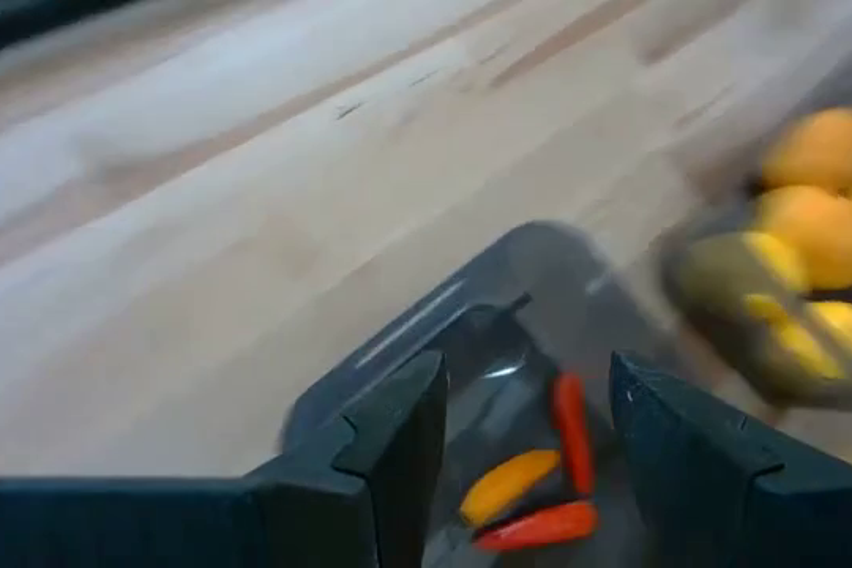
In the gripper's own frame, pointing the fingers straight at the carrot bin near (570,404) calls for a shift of 3 cm right and 9 cm down.
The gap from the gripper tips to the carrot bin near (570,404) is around 16 cm.
